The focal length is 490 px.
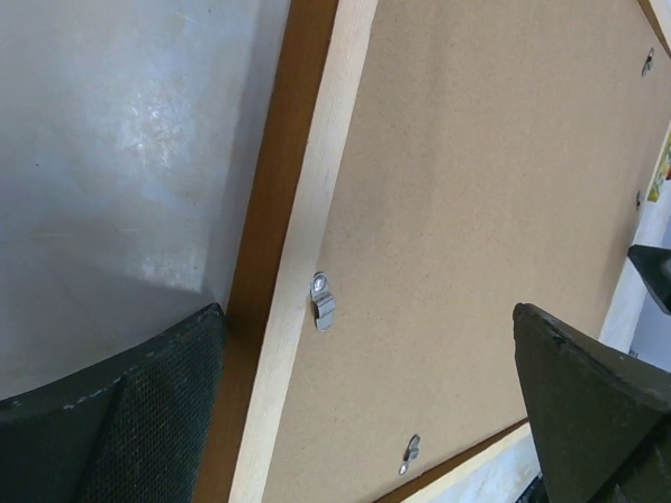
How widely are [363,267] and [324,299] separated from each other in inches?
0.86

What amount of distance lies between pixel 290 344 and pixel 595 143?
0.936 ft

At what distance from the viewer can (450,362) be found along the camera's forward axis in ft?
0.869

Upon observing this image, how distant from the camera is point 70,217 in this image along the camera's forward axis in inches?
4.60

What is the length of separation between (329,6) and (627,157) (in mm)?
368

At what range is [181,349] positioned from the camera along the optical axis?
11.4 cm

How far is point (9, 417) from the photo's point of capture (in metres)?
0.068

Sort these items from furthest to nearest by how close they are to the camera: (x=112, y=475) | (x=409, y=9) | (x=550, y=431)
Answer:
(x=409, y=9)
(x=550, y=431)
(x=112, y=475)

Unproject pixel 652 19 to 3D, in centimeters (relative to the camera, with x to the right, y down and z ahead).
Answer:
(23.6, -17.3, 34.2)

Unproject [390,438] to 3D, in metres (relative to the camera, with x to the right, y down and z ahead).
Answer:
(0.028, 0.094, 0.241)

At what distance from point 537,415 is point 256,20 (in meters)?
0.130

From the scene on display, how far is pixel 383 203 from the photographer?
0.182 metres

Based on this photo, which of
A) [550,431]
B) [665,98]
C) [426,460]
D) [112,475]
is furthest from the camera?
[665,98]

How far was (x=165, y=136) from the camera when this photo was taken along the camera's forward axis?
12.6cm

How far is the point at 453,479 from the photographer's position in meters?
0.310

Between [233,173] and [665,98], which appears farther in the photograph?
[665,98]

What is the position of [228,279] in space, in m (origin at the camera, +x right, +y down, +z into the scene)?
(-0.033, 0.009, 0.153)

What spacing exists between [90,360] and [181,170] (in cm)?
5.5

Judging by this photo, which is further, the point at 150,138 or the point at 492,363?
the point at 492,363

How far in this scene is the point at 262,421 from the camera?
0.159 m

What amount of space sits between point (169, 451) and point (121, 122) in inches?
2.99

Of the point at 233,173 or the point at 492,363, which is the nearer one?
the point at 233,173

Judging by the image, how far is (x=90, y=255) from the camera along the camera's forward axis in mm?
122
